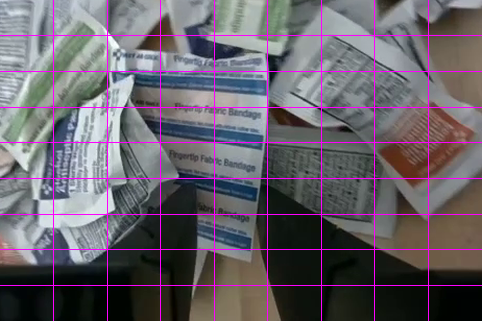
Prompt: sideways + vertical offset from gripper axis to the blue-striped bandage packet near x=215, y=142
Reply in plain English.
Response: Translate 0 centimetres left and 2 centimetres up.

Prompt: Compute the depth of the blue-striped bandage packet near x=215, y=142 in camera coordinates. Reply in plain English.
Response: I'd estimate 10 centimetres.

